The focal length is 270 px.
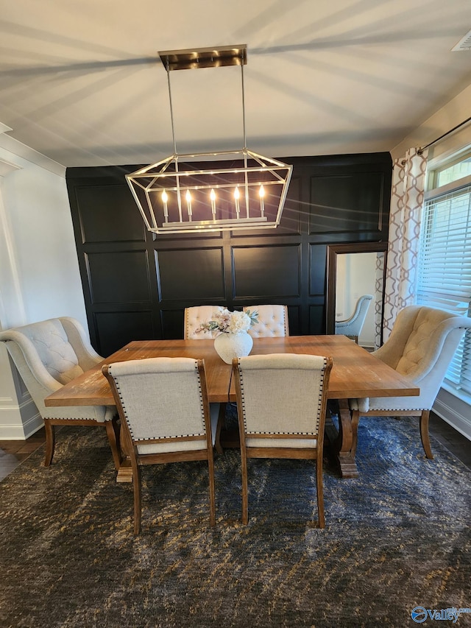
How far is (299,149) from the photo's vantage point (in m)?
2.87

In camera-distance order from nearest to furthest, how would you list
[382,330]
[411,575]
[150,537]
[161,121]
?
[411,575] < [150,537] < [161,121] < [382,330]

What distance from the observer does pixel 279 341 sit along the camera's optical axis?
93.3 inches

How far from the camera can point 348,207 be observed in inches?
125

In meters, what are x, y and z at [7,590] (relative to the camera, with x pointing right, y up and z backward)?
(-1.05, -1.27, -1.25)

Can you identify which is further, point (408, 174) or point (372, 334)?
point (372, 334)

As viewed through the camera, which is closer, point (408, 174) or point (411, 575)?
point (411, 575)

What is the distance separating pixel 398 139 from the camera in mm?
2744

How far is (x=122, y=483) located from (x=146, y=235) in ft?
8.41

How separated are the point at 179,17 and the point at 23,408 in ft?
9.87

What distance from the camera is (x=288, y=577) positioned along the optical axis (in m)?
1.24

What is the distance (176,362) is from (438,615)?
1485 millimetres

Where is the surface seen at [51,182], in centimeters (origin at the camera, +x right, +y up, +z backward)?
(-203, 145, -299)

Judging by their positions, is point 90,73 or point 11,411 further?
point 11,411

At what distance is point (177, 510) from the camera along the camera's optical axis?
160 centimetres

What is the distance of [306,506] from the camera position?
1596 millimetres

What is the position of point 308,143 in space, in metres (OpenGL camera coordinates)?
(0.74, 1.72, -2.74)

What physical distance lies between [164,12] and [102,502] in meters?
2.65

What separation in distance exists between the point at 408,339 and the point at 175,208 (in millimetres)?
2743

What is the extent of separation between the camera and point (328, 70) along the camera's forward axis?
168cm

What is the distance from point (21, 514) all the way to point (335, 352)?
226 cm

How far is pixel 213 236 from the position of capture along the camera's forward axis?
10.7 ft

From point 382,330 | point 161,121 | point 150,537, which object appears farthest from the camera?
point 382,330
